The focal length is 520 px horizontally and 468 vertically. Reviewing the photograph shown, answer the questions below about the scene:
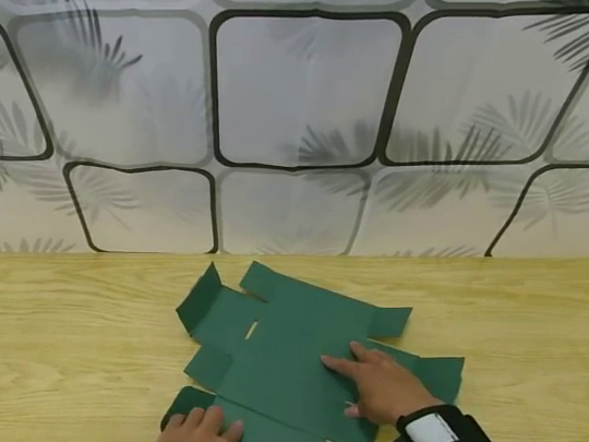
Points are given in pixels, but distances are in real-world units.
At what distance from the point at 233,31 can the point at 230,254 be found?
1.164 ft

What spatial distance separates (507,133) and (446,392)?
0.334 metres

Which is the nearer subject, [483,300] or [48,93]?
[48,93]

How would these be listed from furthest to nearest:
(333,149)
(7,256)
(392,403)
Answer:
(7,256), (333,149), (392,403)

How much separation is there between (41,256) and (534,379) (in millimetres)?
695

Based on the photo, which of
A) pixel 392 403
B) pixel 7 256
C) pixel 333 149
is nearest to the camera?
pixel 392 403

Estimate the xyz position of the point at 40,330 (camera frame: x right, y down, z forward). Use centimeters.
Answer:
(-33.5, 16.1, 64.6)

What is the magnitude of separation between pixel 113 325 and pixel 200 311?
0.118 metres

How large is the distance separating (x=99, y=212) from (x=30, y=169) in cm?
10.9

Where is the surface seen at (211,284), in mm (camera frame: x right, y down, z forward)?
(-115, 97, 704)

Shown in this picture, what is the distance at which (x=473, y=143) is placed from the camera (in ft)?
2.162

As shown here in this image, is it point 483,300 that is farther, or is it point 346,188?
point 483,300

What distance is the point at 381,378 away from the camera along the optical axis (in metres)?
0.548

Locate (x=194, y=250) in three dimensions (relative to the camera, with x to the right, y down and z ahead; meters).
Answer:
(-0.148, 0.048, 0.757)

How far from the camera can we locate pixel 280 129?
60.9 cm

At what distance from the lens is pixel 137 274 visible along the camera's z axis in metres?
0.738

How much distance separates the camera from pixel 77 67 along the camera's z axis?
0.532m

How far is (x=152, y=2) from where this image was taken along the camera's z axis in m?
0.496

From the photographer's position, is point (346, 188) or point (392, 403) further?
point (346, 188)

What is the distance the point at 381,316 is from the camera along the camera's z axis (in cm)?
70.2

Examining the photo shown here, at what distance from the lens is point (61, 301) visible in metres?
0.684

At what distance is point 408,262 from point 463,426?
1.185ft

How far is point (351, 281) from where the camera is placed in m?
0.760
